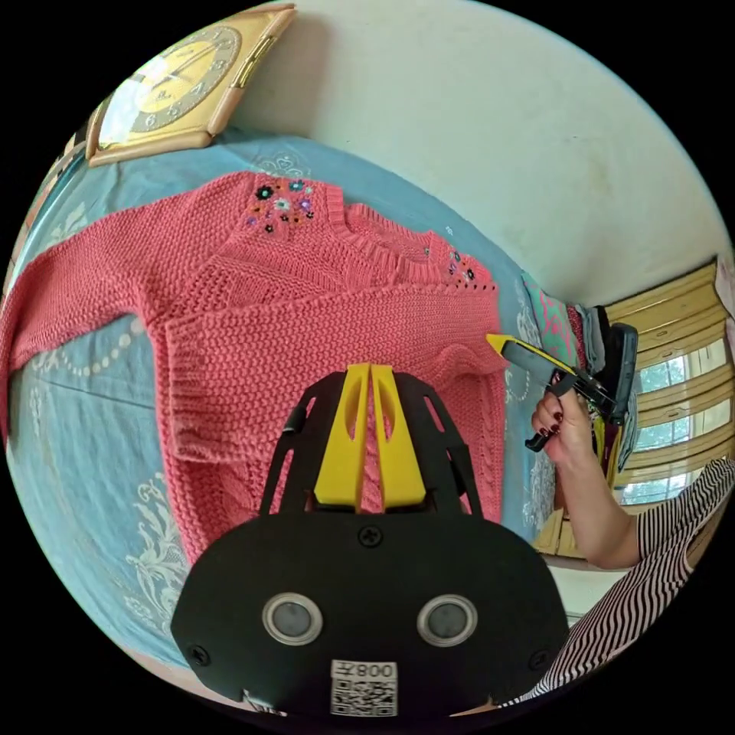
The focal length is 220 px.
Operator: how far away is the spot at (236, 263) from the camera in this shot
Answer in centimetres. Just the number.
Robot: 16.9
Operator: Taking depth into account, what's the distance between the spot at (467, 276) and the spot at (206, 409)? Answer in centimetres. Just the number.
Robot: 45.1
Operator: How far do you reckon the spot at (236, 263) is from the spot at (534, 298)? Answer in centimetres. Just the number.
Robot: 86.4
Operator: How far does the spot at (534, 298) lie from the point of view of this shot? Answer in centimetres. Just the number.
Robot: 61.0
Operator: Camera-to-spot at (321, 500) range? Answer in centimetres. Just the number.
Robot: 6.1
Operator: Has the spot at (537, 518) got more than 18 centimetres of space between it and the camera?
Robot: Yes
